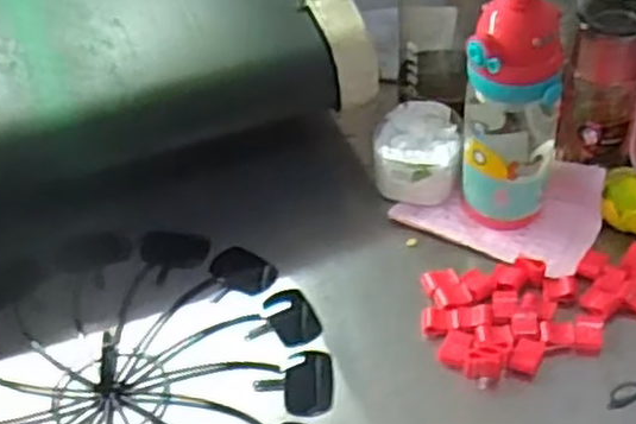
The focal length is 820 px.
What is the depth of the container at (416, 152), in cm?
74.2
